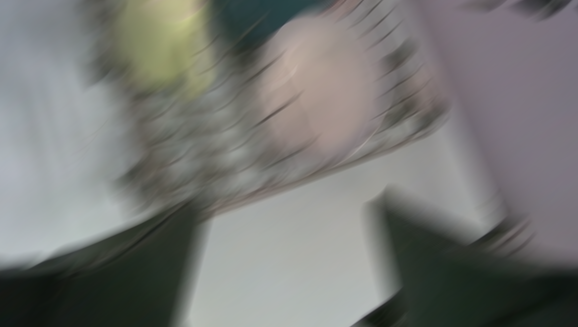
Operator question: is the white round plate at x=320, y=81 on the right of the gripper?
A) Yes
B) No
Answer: A
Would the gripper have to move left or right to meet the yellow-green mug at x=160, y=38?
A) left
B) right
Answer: A
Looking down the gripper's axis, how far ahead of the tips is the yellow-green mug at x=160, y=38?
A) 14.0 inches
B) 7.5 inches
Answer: B
